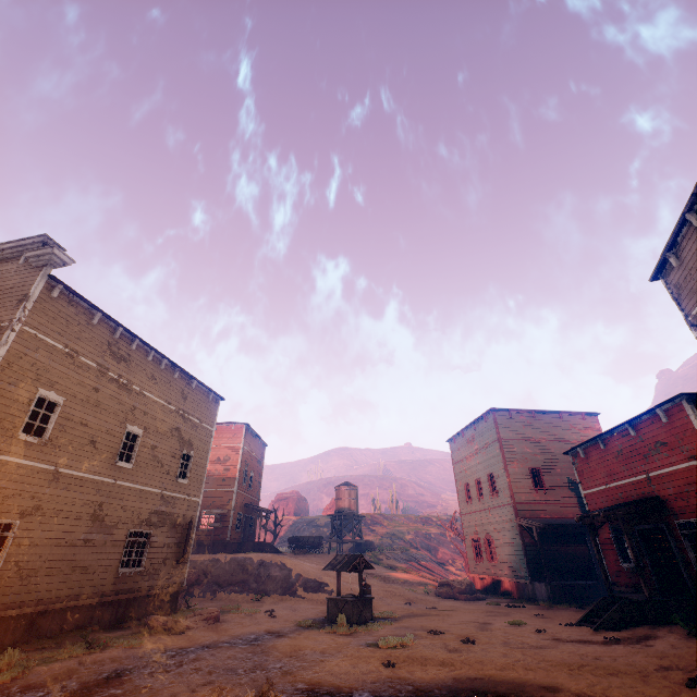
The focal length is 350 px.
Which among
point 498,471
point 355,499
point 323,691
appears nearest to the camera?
point 323,691

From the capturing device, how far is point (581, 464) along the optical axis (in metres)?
18.2

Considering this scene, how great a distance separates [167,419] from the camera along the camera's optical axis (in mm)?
17719

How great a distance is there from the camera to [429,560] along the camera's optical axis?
39.7 meters

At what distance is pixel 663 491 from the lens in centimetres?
1321

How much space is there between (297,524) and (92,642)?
150ft

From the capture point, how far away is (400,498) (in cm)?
7944

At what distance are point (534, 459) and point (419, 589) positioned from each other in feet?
37.8

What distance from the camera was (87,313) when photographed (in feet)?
46.0

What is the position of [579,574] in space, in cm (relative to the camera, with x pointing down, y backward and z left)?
(1301, -2006, -1332)

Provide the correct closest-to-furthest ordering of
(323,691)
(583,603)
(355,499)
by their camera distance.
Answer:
1. (323,691)
2. (583,603)
3. (355,499)

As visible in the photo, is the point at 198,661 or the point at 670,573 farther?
the point at 670,573

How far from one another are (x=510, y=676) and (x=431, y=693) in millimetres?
2113

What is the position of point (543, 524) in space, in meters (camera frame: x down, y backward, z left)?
(9.57, -18.95, -10.63)

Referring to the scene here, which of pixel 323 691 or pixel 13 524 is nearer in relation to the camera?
pixel 323 691

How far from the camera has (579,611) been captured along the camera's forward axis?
51.8 feet

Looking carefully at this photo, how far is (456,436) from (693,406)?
18.9 meters

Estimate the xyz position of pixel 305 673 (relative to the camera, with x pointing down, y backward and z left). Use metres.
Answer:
(7.29, -7.82, 0.97)

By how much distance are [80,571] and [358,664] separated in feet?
35.3

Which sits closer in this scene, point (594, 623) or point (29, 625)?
point (29, 625)

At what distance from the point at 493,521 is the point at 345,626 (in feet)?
48.7

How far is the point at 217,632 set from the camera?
40.9 feet

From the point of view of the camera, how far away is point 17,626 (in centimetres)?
1063
